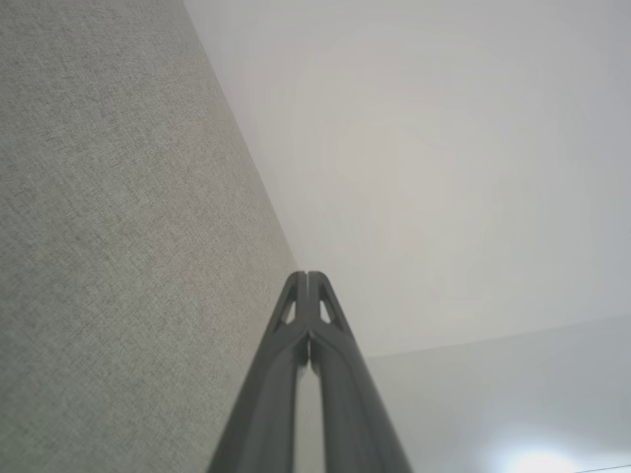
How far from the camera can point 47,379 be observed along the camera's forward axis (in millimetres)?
133

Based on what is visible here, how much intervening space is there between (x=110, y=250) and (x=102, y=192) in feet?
0.106

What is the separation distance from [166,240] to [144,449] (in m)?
0.117

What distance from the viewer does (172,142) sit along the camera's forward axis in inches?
9.40

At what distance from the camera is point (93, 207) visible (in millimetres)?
166

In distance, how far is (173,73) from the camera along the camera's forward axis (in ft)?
0.874

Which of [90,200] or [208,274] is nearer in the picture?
[90,200]

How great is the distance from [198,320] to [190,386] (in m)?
0.041

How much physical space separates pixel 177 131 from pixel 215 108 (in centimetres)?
9.0

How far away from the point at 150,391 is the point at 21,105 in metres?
0.157

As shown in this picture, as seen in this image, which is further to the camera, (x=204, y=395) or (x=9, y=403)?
(x=204, y=395)

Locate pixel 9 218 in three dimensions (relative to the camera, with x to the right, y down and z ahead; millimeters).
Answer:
(-128, -7, 128)

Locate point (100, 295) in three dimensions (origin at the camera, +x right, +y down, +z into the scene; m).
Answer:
(-0.109, 0.030, 0.161)

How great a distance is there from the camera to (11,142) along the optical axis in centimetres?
13.4

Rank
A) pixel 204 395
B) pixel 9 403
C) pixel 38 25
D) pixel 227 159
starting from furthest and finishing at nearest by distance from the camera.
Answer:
pixel 227 159 → pixel 204 395 → pixel 38 25 → pixel 9 403

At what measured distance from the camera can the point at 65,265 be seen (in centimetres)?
14.7

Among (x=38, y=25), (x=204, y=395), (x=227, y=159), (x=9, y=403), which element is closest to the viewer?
(x=9, y=403)

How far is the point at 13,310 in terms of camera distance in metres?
0.125

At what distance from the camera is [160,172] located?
0.218 m

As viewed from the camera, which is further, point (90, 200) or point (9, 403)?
point (90, 200)

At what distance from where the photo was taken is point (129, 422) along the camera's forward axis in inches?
6.38

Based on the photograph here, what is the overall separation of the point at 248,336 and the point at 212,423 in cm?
6.8

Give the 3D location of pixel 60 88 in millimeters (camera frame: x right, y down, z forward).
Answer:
(-134, -78, 161)
